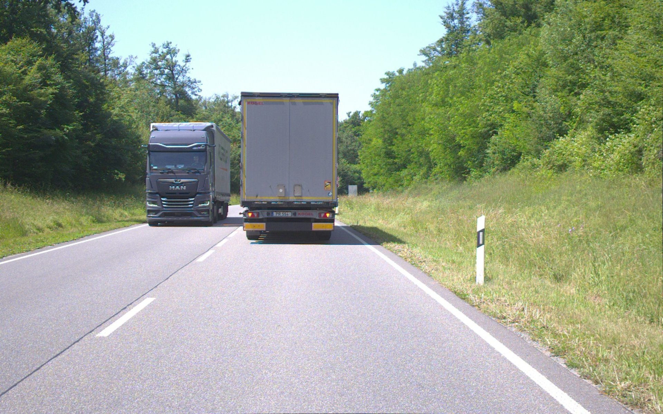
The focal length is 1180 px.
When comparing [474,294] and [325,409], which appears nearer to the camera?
[325,409]

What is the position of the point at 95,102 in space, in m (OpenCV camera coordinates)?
(-14.50, -6.17, 73.40)

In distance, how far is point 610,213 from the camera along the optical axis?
28.8 m

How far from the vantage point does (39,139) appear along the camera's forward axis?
5691 centimetres

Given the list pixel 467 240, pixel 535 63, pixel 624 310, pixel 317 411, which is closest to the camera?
pixel 317 411

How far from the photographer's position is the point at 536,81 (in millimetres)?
54726

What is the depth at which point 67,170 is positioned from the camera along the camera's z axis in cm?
6444

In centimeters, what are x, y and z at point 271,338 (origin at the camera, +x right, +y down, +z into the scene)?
(-58, 136, 1197)

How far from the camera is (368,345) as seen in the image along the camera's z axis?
11412 millimetres

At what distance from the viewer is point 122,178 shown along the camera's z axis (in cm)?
7412

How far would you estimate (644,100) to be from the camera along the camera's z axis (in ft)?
120

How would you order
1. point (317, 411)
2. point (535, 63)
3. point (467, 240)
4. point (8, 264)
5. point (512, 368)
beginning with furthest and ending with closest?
point (535, 63) > point (467, 240) > point (8, 264) > point (512, 368) > point (317, 411)

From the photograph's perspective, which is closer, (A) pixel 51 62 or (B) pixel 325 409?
(B) pixel 325 409

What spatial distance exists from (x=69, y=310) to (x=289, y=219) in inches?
681

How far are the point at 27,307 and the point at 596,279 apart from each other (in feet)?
25.6

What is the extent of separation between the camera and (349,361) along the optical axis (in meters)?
10.3

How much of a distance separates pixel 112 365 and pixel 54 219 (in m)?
31.4

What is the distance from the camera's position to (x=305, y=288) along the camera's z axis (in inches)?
698

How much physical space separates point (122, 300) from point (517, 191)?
31.9 metres

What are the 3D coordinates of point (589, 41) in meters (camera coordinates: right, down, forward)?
(10.28, -6.32, 46.73)

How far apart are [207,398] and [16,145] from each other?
1998 inches

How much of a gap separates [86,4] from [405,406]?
68808 millimetres

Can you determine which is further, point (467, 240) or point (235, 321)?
point (467, 240)
